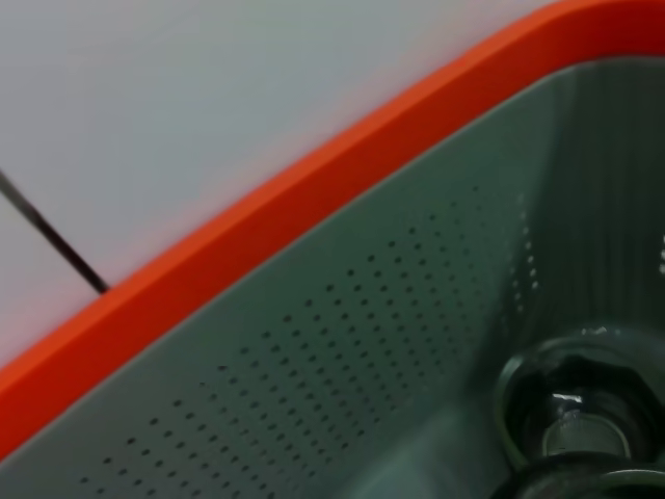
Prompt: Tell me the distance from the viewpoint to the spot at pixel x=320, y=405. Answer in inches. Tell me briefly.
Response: The spot at pixel x=320, y=405 lies at roughly 11.4 inches from the camera.

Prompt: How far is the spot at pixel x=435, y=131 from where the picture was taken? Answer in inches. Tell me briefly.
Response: The distance between the lens and the spot at pixel x=435, y=131 is 9.3 inches.

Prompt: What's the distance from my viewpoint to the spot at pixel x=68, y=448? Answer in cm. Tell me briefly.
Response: The range from the camera to the spot at pixel x=68, y=448 is 22.2 centimetres.

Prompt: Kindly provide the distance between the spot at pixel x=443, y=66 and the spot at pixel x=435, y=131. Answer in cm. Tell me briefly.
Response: The distance from the spot at pixel x=443, y=66 to the spot at pixel x=435, y=131 is 2.6 centimetres.

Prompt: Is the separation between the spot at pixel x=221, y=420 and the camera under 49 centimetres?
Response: Yes.

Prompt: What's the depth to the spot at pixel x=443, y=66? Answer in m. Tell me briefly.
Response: The range from the camera to the spot at pixel x=443, y=66 is 0.240 metres.

